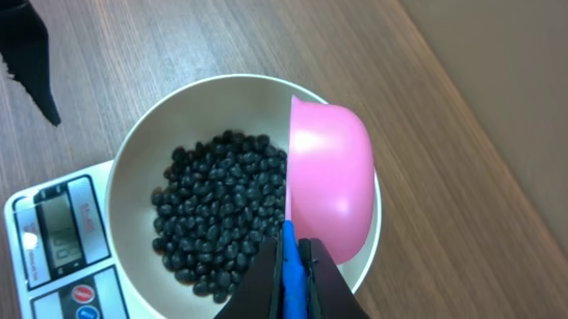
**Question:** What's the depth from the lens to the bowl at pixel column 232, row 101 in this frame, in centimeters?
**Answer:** The depth is 25.1 cm.

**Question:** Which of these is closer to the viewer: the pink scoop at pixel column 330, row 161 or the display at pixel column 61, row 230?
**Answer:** The pink scoop is closer to the camera.

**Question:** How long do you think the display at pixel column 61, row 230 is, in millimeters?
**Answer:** 48 mm or so.

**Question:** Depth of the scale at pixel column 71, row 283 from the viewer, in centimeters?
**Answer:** The camera is 23.4 cm from the scale at pixel column 71, row 283.

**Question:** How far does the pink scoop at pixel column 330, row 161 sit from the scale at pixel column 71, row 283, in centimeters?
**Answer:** Around 22.4 cm.

